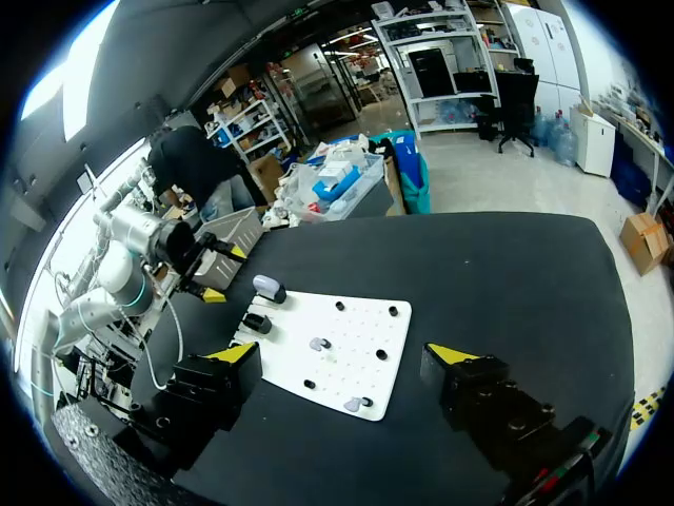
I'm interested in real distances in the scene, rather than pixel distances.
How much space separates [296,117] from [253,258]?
3453 millimetres

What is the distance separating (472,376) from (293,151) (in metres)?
3.766

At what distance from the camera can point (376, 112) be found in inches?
160.12

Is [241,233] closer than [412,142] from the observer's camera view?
Yes

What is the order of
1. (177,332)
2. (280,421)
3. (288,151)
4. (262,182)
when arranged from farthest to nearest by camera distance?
(288,151), (262,182), (177,332), (280,421)

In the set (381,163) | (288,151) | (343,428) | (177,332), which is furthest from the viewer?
(288,151)

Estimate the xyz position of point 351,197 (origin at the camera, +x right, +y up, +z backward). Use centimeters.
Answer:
(3.2, 22.2, -71.3)

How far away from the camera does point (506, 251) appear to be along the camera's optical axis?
27.2cm

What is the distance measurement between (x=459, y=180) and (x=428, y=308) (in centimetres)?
183.5

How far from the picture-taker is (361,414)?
8.27 inches

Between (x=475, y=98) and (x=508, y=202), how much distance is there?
168.3 cm

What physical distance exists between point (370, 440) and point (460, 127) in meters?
3.110

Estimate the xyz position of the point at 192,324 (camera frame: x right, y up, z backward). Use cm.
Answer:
(-39.1, -15.6, -47.2)

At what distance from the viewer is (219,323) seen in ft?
1.402

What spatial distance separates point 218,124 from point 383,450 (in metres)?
4.778

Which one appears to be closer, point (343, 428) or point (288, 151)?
point (343, 428)

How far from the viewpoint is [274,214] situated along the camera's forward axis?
1019mm

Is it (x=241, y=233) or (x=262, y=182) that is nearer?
(x=241, y=233)

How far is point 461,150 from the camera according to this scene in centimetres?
198.4

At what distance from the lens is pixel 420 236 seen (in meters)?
0.364

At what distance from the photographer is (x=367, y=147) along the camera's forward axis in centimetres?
99.1

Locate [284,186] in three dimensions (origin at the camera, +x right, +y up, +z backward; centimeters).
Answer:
(-31.8, 44.1, -116.4)

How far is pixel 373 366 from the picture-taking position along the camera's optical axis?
0.246m
